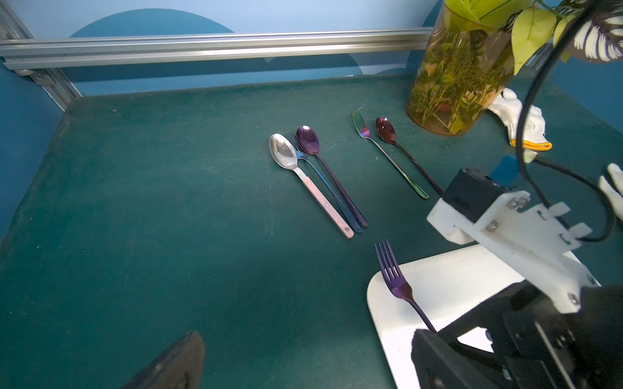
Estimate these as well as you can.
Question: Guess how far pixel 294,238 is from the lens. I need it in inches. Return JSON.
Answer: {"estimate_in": 12}

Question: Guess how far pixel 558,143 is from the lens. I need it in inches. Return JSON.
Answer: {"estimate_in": 17}

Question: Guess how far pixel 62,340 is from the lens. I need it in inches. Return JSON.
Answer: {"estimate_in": 9}

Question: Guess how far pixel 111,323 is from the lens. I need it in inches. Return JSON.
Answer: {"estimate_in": 9}

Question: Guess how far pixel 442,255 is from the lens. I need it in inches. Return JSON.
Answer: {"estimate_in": 12}

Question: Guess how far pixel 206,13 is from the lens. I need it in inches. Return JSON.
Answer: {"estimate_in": 16}

